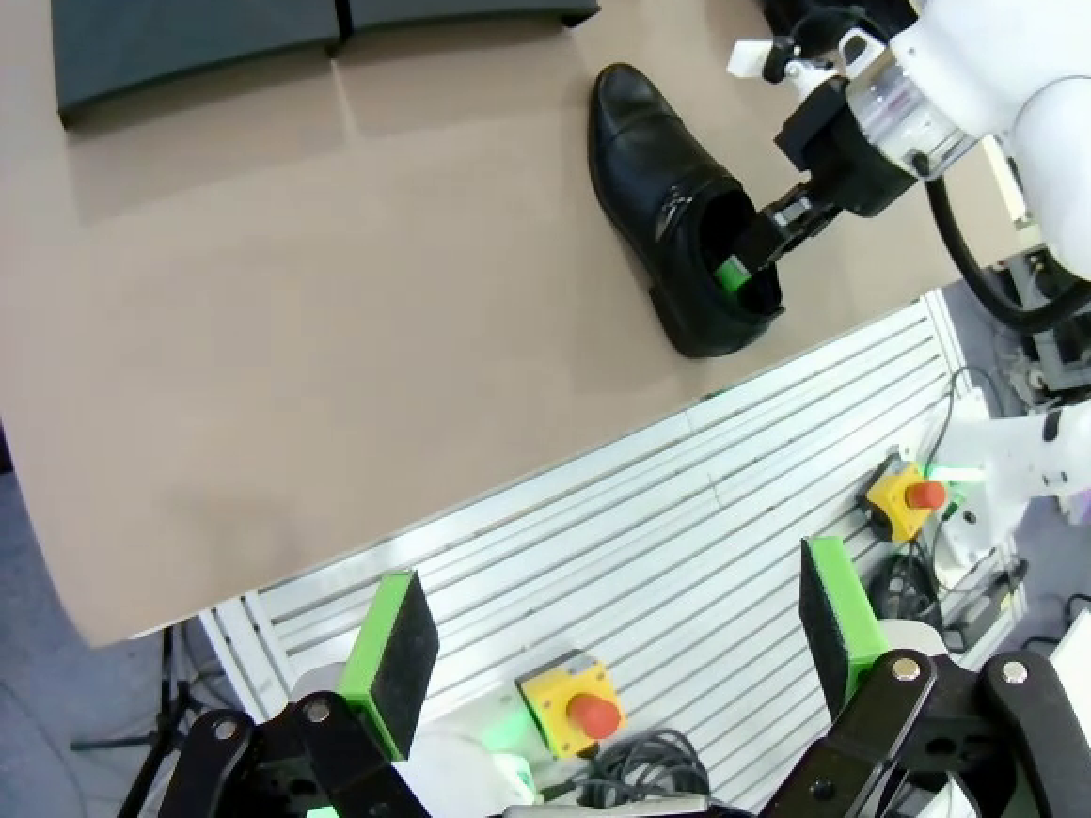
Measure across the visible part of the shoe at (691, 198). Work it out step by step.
True size ≈ 10.0 cm
Opposite edges: (623, 234), (733, 177)
Apparent size = √((733 − 623)² + (234 − 177)²) = 124 px
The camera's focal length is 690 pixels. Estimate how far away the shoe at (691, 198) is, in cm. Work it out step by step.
Depth = focal length × true size / apparent size = 690 × 10.0 / 124 = 55.6 cm
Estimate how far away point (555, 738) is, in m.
0.55
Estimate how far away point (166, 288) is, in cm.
40.3
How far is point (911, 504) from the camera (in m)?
0.79
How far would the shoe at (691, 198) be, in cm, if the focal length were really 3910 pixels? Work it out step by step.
Depth = focal length × true size / apparent size = 3910 × 10.0 / 124 = 315.3 cm
